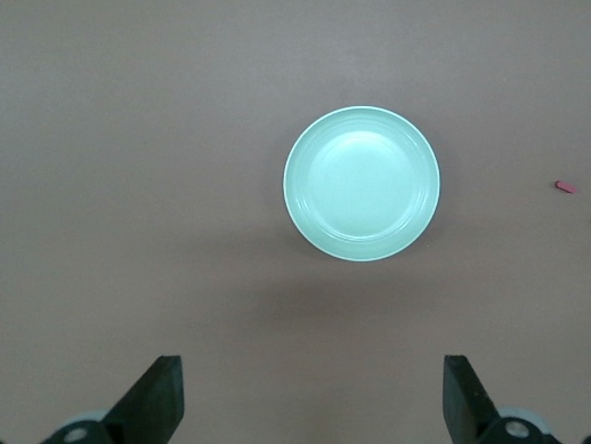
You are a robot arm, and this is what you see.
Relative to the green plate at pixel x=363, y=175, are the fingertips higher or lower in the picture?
Lower.

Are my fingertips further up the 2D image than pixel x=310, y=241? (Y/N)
N.

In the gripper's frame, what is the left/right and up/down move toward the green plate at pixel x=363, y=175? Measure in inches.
right 1.5, up 2.2

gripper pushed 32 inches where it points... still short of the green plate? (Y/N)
N.

